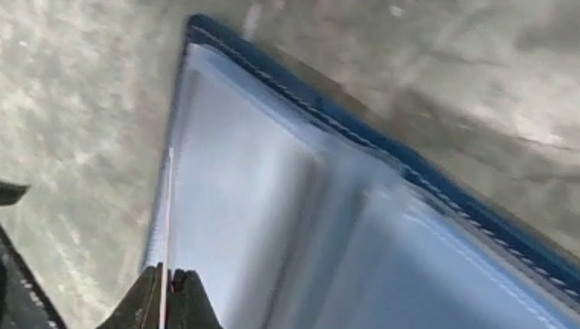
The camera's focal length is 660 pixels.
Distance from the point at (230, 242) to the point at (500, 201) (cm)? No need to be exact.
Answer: Approximately 8cm
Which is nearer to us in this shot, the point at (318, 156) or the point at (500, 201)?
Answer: The point at (500, 201)
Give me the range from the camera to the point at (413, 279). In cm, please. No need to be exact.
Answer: Approximately 15cm
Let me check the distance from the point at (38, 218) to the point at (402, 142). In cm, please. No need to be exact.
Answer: Approximately 23cm
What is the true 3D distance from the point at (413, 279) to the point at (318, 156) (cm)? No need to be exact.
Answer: Approximately 4cm
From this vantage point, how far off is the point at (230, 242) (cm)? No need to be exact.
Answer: Approximately 19cm
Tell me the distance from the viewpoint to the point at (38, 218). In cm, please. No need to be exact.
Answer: Approximately 32cm
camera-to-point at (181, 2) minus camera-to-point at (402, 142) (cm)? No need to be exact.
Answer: Approximately 5cm
